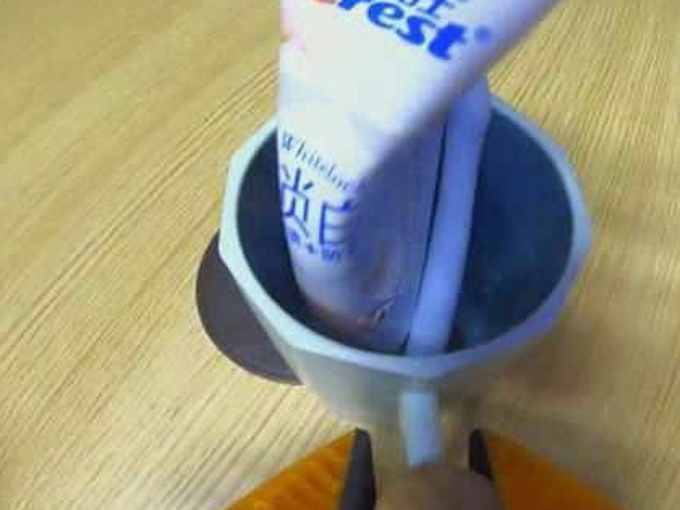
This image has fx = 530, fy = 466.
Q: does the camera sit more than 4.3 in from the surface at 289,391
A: yep
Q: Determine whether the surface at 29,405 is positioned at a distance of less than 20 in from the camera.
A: yep
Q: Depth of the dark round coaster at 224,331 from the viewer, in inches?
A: 8.7 in
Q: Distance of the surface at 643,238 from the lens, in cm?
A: 22.3 cm
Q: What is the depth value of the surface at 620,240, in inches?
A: 8.9 in
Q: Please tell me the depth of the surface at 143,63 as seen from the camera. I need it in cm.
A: 34.5 cm
